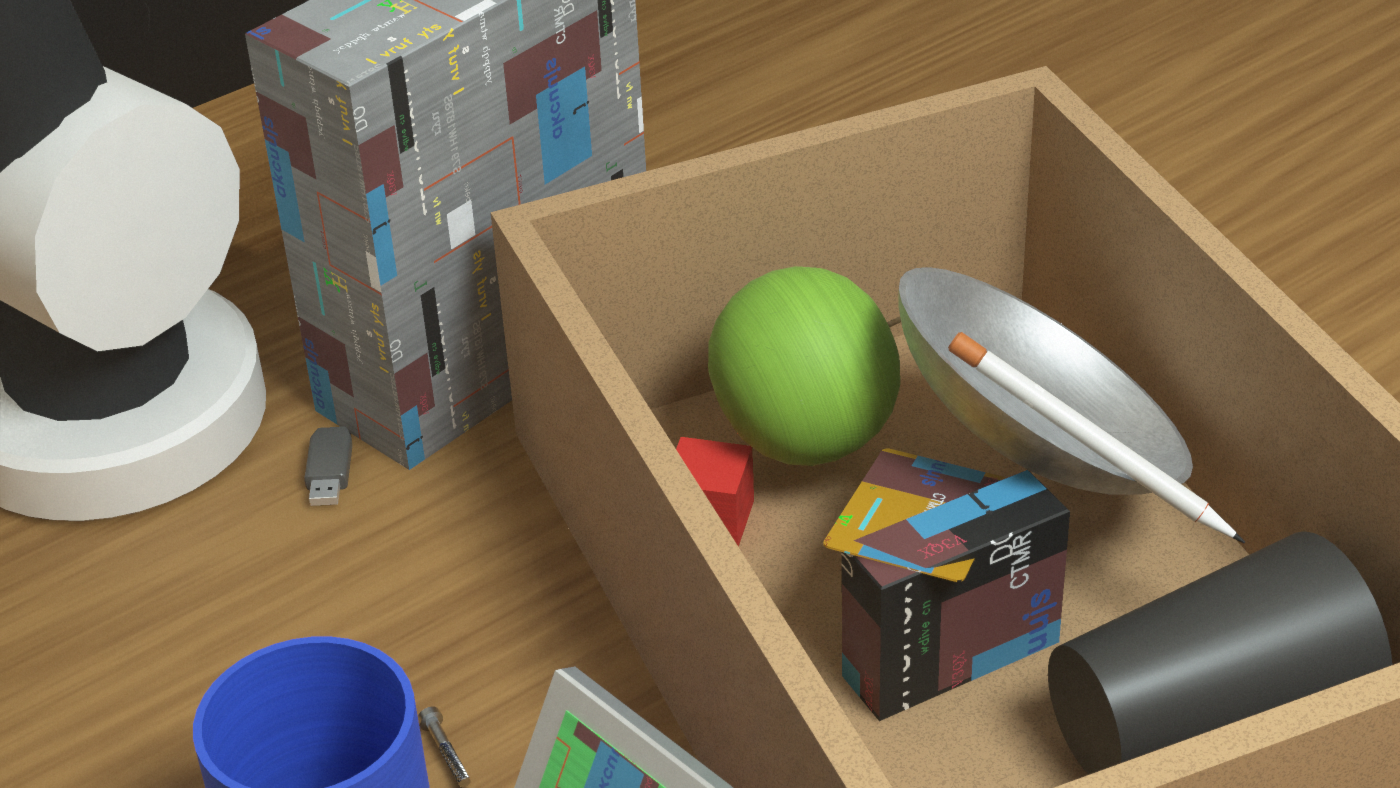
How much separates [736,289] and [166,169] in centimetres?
24.9

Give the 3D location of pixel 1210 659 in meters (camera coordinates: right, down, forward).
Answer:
(0.180, 0.094, 0.819)

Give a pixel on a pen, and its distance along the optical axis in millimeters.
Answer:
(1088,434), 864 millimeters

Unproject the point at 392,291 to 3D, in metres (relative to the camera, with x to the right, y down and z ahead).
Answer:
(-0.127, -0.042, 0.959)

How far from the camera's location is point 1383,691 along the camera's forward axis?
732mm

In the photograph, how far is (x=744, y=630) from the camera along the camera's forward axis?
2.523ft

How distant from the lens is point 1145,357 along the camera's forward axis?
98.8 cm

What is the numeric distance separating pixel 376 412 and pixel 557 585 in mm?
121

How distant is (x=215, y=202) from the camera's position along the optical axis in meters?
0.967

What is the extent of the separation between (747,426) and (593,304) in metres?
0.096

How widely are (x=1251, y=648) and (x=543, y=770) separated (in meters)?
0.283

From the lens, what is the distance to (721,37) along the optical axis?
129.2cm

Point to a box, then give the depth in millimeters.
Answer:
(946, 620), 871 millimeters

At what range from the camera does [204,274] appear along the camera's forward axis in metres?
0.978

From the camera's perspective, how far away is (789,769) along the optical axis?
764 millimetres

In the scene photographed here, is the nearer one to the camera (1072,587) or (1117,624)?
(1117,624)

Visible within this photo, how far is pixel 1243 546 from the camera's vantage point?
953 mm

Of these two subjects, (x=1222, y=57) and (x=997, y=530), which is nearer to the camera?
(x=997, y=530)

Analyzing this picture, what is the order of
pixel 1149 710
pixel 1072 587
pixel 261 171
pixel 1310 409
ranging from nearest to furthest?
pixel 1149 710 < pixel 1310 409 < pixel 1072 587 < pixel 261 171
